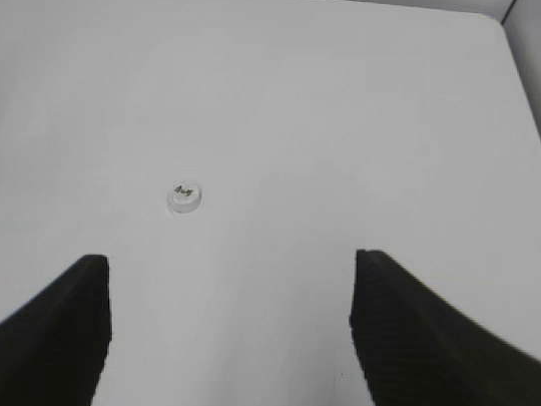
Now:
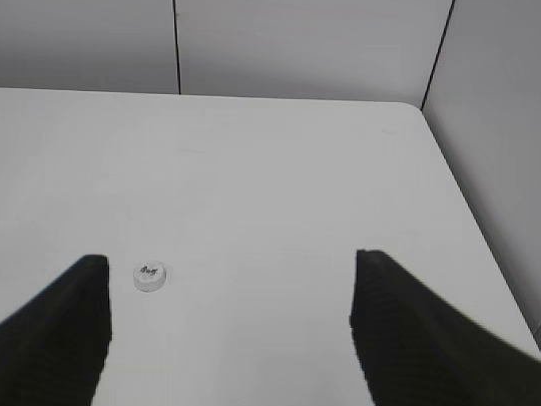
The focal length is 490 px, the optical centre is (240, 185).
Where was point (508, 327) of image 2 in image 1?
out of view
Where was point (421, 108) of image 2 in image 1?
[502, 22]
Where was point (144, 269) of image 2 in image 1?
[179, 188]
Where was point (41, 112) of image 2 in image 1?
[75, 1]
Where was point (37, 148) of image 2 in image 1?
[70, 43]
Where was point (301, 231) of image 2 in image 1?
[350, 159]
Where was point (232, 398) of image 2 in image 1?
[264, 334]
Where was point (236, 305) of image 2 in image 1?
[274, 236]
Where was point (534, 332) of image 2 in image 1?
out of view
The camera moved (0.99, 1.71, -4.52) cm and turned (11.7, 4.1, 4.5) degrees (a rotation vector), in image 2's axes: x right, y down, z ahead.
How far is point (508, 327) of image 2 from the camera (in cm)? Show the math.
Same point in image 1: out of view, so can't triangulate
Depth ≈ 43.9 cm
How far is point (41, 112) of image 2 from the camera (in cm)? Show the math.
Same point in image 1: (75, 1)
Lens distortion: small
With the camera's turn undone = (75, 1) rotated by (-11.7, -4.1, -4.5) degrees = (35, 119)
Disparity in y = 119 - 112 = 7 px, too small to triangulate
Depth ≈ 69.8 cm
